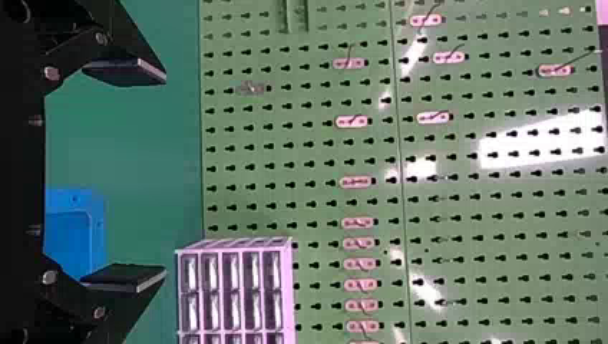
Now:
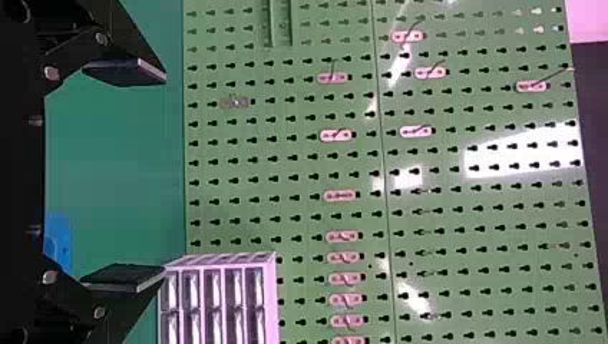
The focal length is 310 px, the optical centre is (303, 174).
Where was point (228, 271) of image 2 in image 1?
[246, 254]
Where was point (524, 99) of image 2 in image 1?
[546, 84]
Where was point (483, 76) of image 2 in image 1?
[504, 61]
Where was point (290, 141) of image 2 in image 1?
[306, 127]
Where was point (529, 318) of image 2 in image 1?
[547, 307]
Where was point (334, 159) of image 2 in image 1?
[350, 146]
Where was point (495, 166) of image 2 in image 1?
[514, 153]
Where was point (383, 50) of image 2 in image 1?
[400, 35]
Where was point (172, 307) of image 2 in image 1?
[192, 288]
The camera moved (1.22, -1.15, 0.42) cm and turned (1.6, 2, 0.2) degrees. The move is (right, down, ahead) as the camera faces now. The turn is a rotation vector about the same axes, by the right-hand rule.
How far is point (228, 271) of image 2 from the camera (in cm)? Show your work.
Same point in image 1: (246, 254)
Lens distortion: small
Without the rotation = (246, 254) rotated by (-1.6, -2, -0.2) degrees = (235, 264)
Shift in x = 235 − 228 = 7 px, too small to triangulate
Depth ≈ 60.8 cm
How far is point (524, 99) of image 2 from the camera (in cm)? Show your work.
Same point in image 1: (546, 84)
Lens distortion: small
Without the rotation = (546, 84) rotated by (-1.6, -2, -0.2) degrees = (527, 95)
Shift in y = 95 − 99 = -4 px, too small to triangulate
Depth ≈ 77.0 cm
